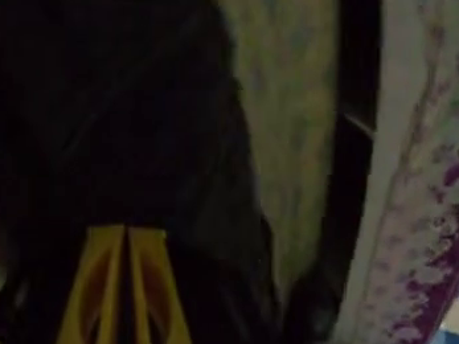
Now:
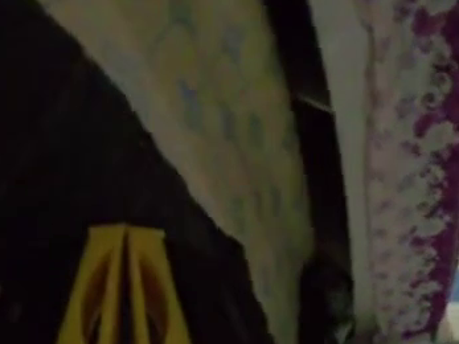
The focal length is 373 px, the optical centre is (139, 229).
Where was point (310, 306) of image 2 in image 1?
[294, 317]
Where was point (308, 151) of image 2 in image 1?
[337, 168]
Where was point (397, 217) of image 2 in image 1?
[402, 256]
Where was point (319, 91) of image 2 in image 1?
[366, 113]
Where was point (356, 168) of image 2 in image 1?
[378, 196]
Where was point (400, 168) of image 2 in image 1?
[419, 209]
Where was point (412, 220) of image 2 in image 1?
[414, 263]
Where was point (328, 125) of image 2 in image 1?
[366, 147]
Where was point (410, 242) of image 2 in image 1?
[407, 284]
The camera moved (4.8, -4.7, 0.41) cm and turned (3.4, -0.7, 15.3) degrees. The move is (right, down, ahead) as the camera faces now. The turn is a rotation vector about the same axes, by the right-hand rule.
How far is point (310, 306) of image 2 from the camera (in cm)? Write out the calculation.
Match in image 1: (294, 317)
Lens distortion: too large to triangulate
Depth by eye: about 135.1 cm
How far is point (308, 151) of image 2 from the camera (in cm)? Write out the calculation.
Match in image 1: (337, 168)
Lens distortion: too large to triangulate
Depth by eye: about 109.8 cm
